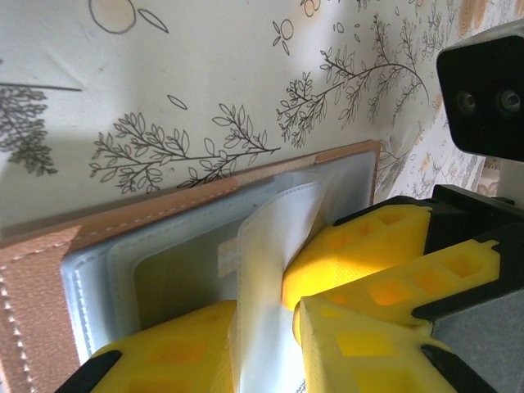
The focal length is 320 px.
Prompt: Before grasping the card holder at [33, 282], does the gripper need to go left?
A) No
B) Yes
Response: B

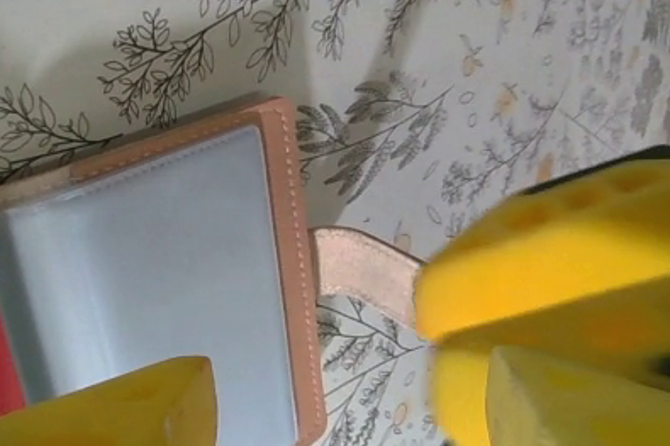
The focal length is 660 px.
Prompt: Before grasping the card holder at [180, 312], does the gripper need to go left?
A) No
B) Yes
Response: B

